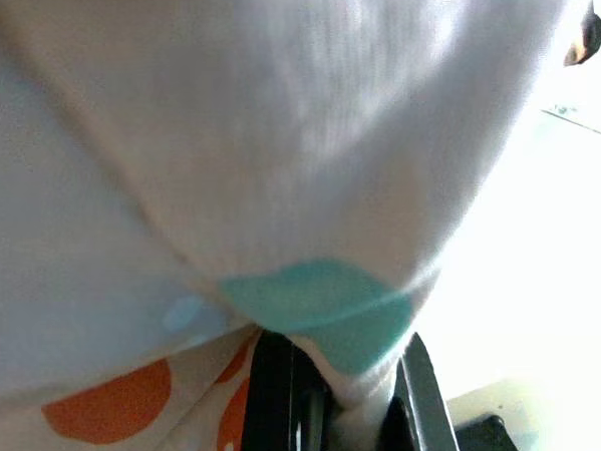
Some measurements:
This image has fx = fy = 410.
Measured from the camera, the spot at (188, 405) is 9.6 cm away.
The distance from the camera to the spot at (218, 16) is 6.3 cm.
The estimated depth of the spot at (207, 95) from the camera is 6.8 cm.
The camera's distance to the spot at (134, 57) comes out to 6.6 cm.
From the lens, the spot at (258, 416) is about 6.3 cm away.
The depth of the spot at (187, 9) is 6.3 cm.
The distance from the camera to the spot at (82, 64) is 6.7 cm.
